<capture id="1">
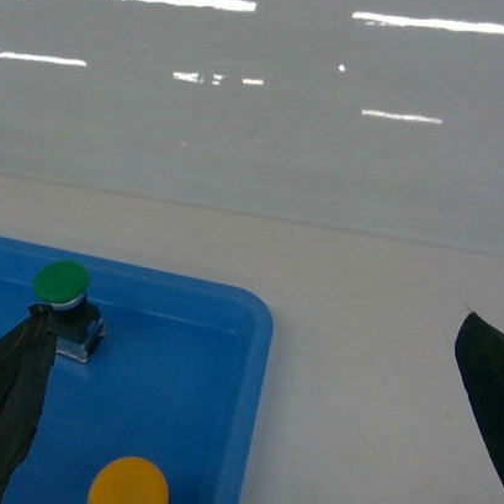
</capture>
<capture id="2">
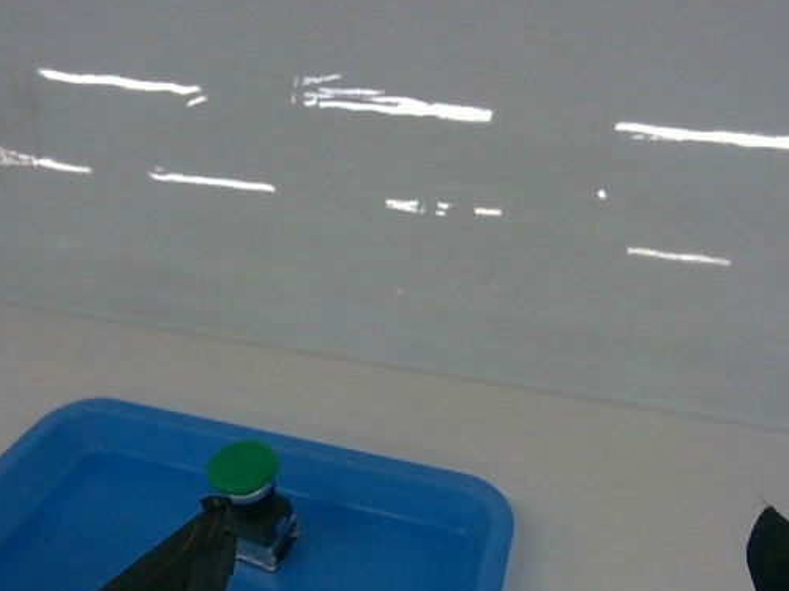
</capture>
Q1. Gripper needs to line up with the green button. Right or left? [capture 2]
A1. left

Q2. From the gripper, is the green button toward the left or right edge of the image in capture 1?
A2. left

